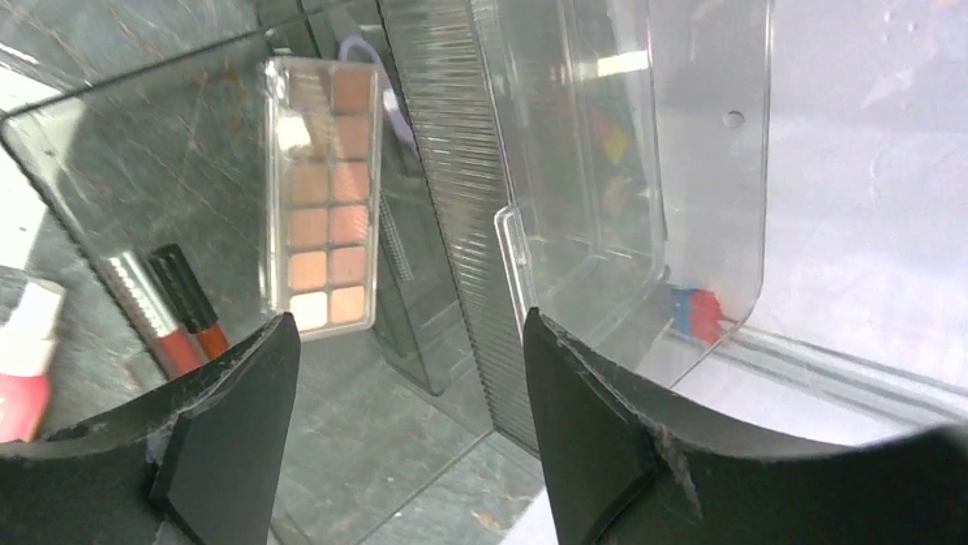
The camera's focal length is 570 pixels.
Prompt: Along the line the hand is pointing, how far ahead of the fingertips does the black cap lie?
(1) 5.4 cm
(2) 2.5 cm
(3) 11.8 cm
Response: (1)

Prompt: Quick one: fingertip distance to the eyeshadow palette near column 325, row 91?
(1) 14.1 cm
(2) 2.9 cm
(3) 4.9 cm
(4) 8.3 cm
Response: (1)

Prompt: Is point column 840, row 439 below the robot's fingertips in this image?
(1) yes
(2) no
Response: (1)

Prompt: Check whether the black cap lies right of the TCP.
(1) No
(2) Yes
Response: (1)

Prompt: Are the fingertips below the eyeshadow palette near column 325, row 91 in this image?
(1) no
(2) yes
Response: (2)

